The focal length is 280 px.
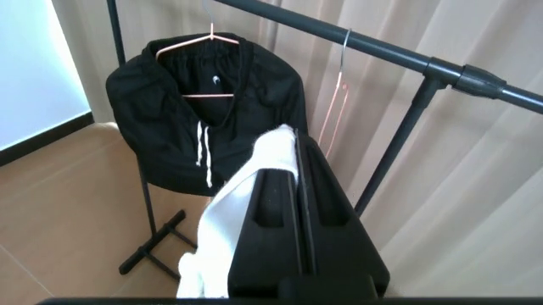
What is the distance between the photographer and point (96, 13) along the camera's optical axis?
4.276 feet

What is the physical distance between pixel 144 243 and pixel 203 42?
109.9 cm

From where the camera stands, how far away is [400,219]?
99.2 cm

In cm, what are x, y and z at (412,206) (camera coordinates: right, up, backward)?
(48.3, -17.7, -93.8)

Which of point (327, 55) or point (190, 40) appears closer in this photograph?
point (190, 40)

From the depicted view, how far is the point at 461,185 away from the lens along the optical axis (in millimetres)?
819

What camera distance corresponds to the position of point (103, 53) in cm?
145.1

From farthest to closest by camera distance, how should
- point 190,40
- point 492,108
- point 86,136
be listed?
point 86,136 > point 492,108 > point 190,40

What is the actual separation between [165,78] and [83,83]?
1.498 meters

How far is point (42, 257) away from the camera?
122.5cm

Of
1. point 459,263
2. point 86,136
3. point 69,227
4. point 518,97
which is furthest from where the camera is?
point 86,136

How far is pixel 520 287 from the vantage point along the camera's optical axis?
0.879 meters

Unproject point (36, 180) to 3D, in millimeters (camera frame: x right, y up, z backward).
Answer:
(-1290, -147, -1510)

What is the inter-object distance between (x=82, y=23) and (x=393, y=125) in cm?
156.8

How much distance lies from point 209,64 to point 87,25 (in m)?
1.203

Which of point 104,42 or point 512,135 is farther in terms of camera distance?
point 104,42

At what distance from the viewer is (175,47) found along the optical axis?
561 millimetres

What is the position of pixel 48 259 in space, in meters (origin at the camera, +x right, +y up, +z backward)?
(-0.989, -0.470, -1.220)

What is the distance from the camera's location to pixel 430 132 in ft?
2.696

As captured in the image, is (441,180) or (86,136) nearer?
(441,180)

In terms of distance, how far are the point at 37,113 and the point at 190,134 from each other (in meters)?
1.455

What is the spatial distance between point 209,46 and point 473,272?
3.601ft

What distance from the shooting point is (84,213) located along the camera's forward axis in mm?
1410
